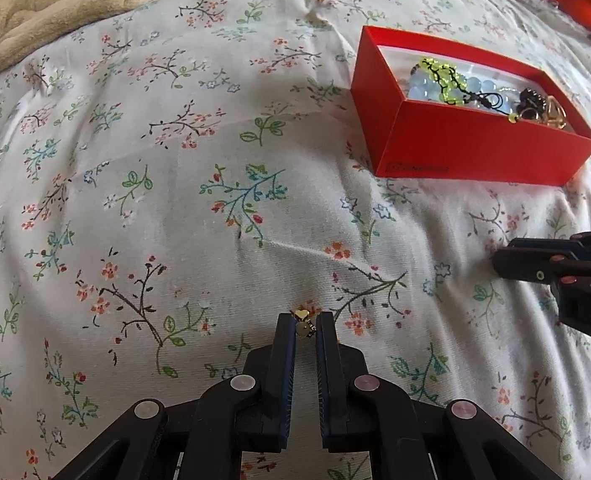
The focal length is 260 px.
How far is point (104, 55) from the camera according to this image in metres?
0.260

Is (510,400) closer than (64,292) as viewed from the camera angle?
Yes

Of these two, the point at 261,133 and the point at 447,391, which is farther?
the point at 261,133

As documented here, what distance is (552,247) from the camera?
121mm

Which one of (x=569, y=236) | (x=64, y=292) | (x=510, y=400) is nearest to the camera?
(x=510, y=400)

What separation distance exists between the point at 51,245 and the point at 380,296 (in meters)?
0.201

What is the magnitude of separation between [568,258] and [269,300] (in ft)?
0.492

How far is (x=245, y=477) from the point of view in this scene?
0.100 meters

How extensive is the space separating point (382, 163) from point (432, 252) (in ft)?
0.189

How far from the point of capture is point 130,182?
169 mm

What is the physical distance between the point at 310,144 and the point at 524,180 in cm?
16.0

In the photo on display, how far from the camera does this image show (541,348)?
125mm

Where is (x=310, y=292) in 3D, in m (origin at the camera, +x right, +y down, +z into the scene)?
(0.007, 0.024, 0.138)

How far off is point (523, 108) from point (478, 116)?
9.7 cm

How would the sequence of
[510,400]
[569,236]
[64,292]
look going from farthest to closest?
[569,236] → [64,292] → [510,400]

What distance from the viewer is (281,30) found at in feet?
0.817

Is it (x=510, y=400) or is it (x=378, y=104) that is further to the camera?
(x=378, y=104)

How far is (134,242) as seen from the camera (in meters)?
0.151

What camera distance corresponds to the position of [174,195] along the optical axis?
0.534 ft

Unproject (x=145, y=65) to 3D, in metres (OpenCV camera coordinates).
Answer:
(-0.141, -0.160, 0.227)

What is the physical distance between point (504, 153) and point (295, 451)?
199 mm

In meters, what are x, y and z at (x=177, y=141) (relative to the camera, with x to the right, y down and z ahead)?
(-0.076, -0.062, 0.179)

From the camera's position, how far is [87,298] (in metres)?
0.136
